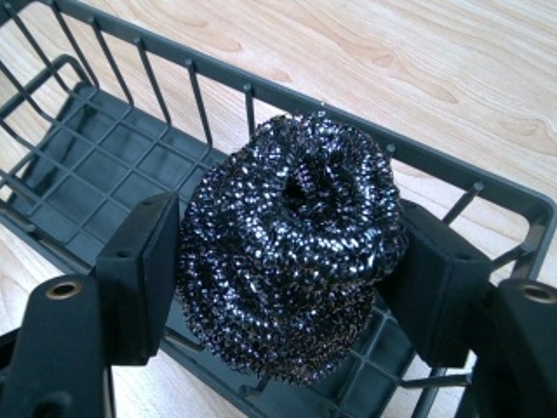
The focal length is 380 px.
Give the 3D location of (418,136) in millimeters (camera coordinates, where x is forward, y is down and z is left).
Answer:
(248, -46, -88)

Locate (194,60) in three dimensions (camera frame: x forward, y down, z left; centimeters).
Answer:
(14.1, -5.7, 3.2)

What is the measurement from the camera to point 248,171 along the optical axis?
0.086 m

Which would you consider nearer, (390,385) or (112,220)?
(390,385)

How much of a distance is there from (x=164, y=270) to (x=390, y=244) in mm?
49

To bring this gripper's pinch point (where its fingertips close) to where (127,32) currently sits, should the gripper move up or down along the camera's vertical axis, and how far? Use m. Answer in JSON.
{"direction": "up", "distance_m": 0.079}

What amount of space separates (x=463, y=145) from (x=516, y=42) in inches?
4.08

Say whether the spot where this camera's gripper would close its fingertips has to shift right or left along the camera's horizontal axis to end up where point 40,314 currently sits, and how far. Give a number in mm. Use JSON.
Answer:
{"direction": "left", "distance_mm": 37}

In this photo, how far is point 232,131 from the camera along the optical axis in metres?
0.251

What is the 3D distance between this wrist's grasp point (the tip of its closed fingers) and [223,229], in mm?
31

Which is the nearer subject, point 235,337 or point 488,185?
point 235,337

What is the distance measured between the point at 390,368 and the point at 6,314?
202 mm

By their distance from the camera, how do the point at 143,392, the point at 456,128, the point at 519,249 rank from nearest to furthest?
1. the point at 519,249
2. the point at 143,392
3. the point at 456,128

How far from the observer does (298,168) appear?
87mm

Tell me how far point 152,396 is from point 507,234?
205mm

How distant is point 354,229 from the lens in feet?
0.255

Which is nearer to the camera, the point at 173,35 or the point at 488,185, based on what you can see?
the point at 488,185

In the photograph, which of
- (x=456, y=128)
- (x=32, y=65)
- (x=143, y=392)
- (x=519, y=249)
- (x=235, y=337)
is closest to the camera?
(x=235, y=337)

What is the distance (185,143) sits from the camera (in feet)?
0.668

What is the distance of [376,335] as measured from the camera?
0.161 m

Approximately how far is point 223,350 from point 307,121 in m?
0.058

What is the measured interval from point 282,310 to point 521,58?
28.6cm

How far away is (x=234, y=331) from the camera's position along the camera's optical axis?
0.277 ft

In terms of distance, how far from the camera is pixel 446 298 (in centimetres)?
7.6

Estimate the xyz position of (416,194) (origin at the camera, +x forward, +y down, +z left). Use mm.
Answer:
(228, -9, -80)

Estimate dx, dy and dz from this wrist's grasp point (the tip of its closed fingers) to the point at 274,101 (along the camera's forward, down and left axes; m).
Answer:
(0.023, -0.045, 0.000)

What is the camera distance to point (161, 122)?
0.208 m
